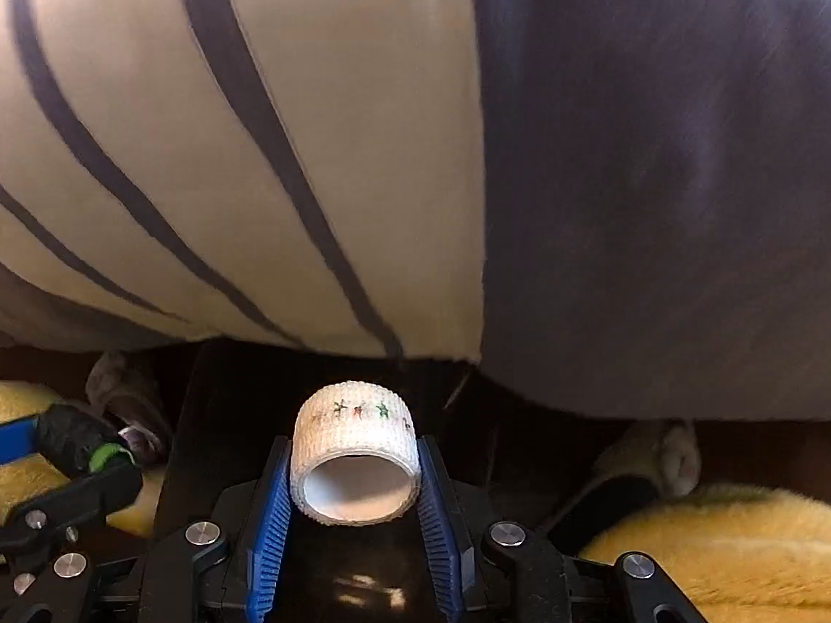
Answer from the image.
Input: the white roll located at <356, 449> how wide
No need to be exact. Write numbers in words.
Output: Thirty millimetres.
